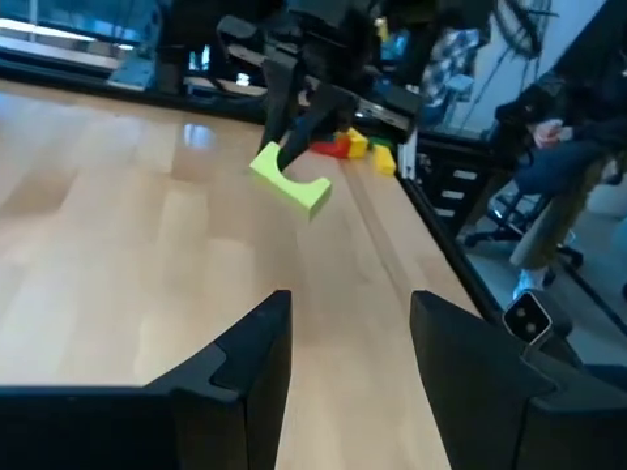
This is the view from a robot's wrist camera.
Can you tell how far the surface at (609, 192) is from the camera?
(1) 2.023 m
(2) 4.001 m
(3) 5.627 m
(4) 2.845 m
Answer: (4)
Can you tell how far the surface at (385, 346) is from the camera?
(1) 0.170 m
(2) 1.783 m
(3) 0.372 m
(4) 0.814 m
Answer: (3)
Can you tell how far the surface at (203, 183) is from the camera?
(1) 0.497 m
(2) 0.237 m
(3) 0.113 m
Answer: (1)
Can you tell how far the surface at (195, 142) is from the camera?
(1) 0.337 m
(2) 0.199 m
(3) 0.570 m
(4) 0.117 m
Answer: (3)
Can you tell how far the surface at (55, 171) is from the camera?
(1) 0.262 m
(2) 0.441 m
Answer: (2)
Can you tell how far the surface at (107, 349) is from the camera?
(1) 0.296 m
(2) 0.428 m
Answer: (1)
